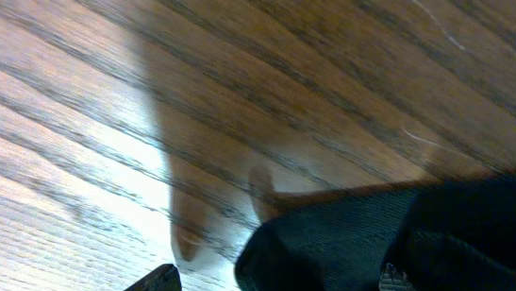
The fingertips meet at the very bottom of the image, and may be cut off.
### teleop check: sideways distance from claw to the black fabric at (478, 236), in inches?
2.4 in right.

